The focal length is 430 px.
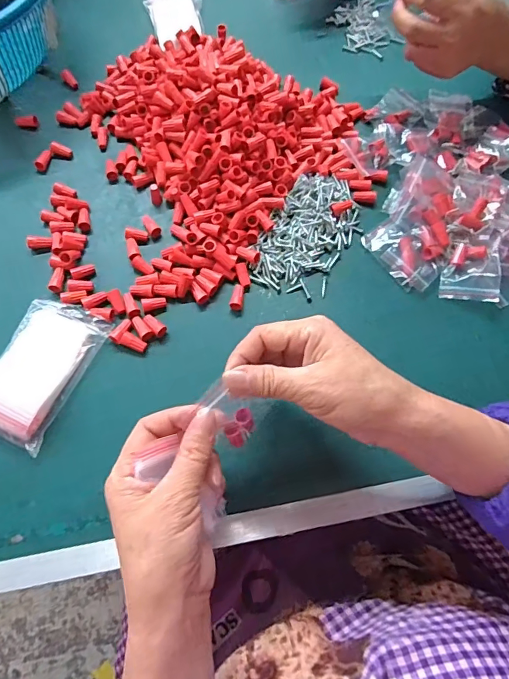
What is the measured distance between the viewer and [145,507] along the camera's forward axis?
260mm

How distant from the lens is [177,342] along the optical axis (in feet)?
1.264

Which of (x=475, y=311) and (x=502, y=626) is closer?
(x=502, y=626)

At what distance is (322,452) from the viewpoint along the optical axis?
0.362 metres

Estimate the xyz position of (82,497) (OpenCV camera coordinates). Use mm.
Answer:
(-136, 123, 346)

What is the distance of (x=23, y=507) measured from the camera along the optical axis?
334 millimetres

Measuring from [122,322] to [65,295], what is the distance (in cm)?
5.8

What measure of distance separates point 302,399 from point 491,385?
21.6 cm

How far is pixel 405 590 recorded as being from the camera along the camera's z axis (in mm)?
387

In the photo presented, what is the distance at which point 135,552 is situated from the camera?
254 millimetres

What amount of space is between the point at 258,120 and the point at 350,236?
15.1 cm

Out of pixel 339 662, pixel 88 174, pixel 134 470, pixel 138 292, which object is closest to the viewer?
pixel 134 470

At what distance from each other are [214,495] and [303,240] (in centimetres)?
24.5

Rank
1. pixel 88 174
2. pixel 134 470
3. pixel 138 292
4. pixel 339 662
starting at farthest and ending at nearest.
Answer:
pixel 88 174, pixel 138 292, pixel 339 662, pixel 134 470

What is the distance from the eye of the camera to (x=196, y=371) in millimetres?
385

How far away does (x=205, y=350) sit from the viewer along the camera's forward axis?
387 mm

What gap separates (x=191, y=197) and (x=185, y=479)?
26.8 centimetres

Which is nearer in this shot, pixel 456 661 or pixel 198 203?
pixel 456 661

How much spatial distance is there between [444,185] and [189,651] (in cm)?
43.7

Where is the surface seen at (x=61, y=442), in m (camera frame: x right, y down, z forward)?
(-0.157, 0.083, 0.352)

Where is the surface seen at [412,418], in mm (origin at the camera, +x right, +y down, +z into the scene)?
(94, 46, 266)

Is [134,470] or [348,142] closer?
[134,470]

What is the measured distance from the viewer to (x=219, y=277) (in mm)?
395
